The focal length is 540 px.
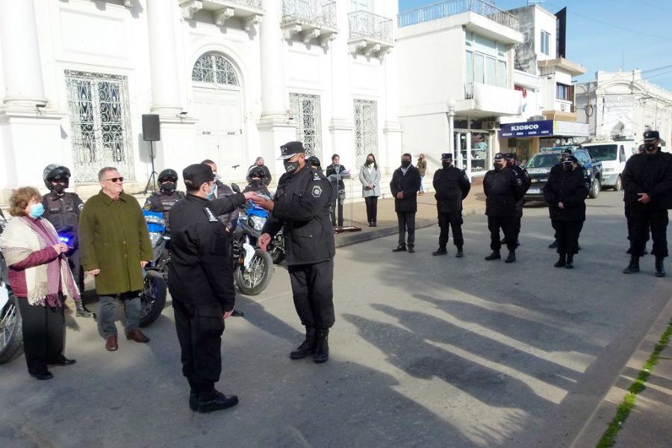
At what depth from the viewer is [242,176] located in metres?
17.6

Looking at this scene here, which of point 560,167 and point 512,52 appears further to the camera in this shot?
point 512,52

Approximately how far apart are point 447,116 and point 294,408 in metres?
21.9

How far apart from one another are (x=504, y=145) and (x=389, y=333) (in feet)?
91.5

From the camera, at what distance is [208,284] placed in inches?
148

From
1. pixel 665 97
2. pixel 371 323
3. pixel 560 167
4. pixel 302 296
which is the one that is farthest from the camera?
pixel 665 97

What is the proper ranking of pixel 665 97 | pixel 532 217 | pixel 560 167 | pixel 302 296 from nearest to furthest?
pixel 302 296 < pixel 560 167 < pixel 532 217 < pixel 665 97

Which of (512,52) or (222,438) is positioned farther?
(512,52)

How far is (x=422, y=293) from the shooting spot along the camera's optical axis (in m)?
7.04

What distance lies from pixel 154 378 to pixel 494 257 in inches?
245

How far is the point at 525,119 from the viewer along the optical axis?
32.8 m

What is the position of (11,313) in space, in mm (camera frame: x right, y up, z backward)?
(-3120, -865, -5148)

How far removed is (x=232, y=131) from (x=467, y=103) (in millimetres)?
12275

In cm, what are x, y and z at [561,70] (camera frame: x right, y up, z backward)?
(1564, 1066, -3719)

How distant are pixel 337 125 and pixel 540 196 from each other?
25.3 feet

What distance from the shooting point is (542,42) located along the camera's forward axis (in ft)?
118

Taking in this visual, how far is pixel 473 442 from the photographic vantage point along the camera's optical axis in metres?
3.35

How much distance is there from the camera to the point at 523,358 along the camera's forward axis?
15.4ft

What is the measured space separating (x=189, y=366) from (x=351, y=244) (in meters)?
7.75

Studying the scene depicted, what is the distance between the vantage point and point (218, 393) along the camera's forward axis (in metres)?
3.93

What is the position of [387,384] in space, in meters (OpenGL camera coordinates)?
(0.41, -1.27, -4.24)

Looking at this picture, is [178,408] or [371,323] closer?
[178,408]

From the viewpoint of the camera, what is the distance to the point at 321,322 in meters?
4.79
